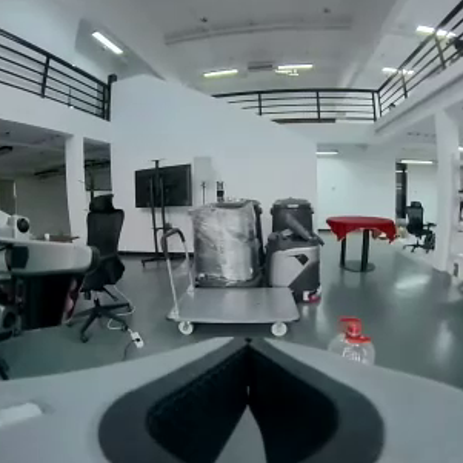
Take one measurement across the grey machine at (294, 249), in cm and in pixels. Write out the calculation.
Real size ≈ 52.1 cm
Endpoints: (268, 247), (319, 252)
Apparent size = sqrt((319 - 268)^2 + (252 - 247)^2) = 51 px
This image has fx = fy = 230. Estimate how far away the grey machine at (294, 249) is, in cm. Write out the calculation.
Depth = focal length * real size / apparent size = 230 * 52.1 / 51 = 235.0 cm
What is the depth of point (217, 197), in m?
2.769
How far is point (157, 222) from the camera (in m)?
4.105
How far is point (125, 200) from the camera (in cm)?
432.2
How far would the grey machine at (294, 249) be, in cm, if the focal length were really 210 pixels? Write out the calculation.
Depth = focal length * real size / apparent size = 210 * 52.1 / 51 = 214.5 cm
